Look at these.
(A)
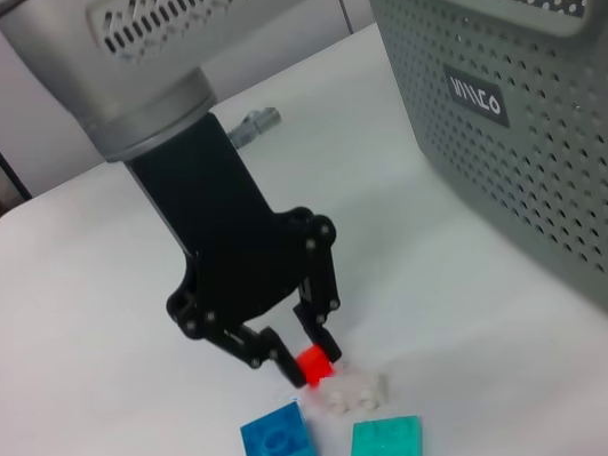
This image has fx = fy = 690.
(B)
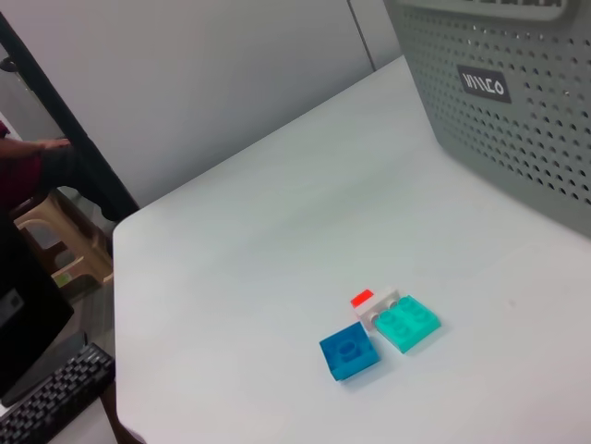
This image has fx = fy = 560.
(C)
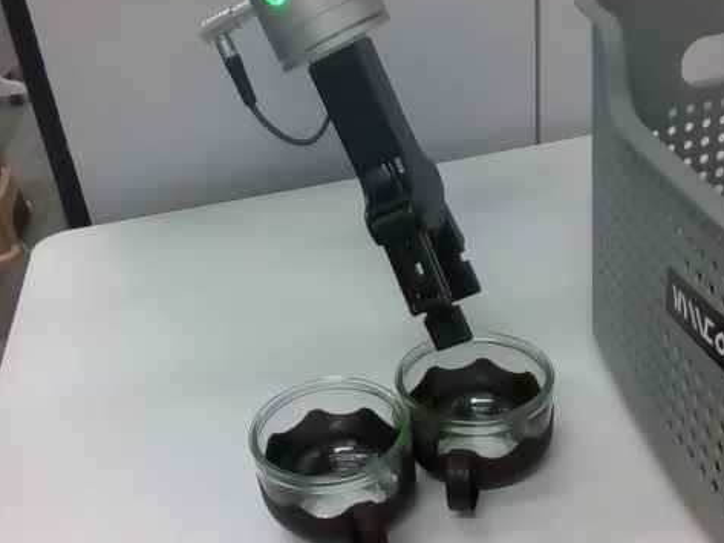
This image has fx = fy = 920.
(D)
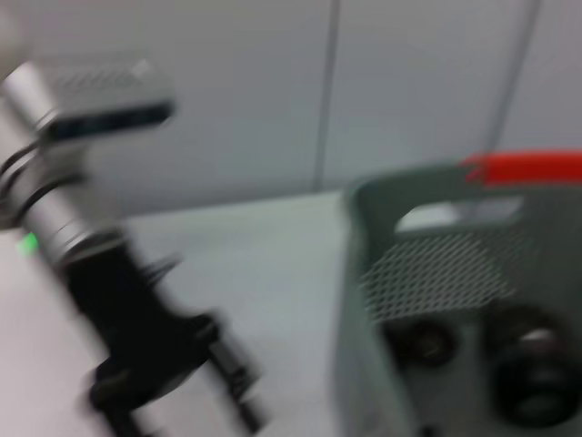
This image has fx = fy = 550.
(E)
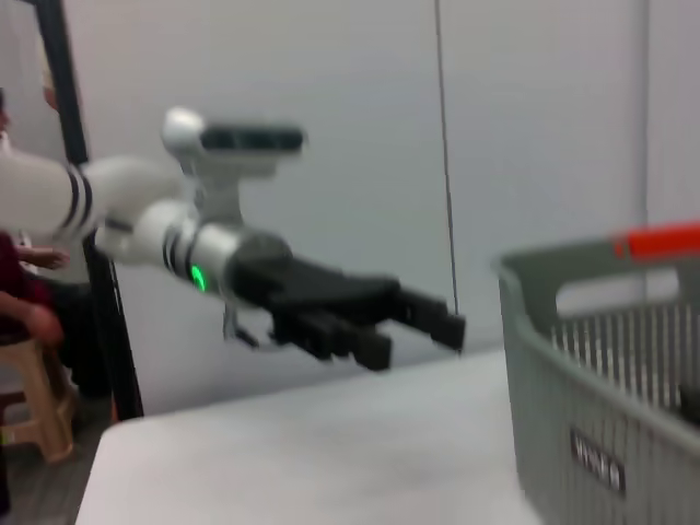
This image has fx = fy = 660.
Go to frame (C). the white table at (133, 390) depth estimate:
55.2 centimeters.
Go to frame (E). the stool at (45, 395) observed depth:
228.8 centimeters.
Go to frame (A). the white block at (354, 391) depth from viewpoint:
35.1 centimeters.
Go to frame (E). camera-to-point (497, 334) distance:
83.5 centimeters.
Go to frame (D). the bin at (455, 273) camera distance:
51.8 centimeters.
